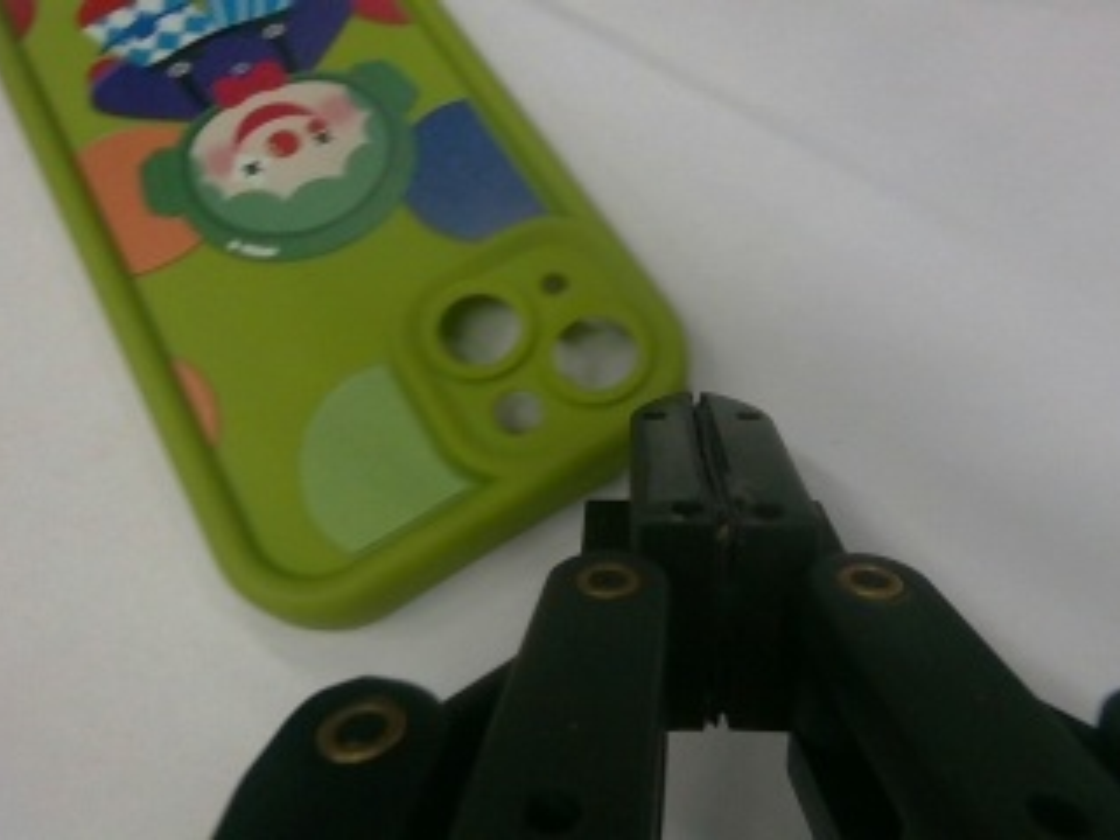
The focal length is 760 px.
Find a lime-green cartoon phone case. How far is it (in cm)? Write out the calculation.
Location: (390, 316)
Endpoints: (120, 333), (541, 143)
Apparent span = sqrt((541 - 120)**2 + (333 - 143)**2) = 462 px
Physical span ~ 7.4 cm
Distance from the camera = focal length * physical span / apparent span = 760 * 7.4 / 462 = 12.2 cm
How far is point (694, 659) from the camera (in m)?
0.076
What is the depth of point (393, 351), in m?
0.117
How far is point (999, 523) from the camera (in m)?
0.121
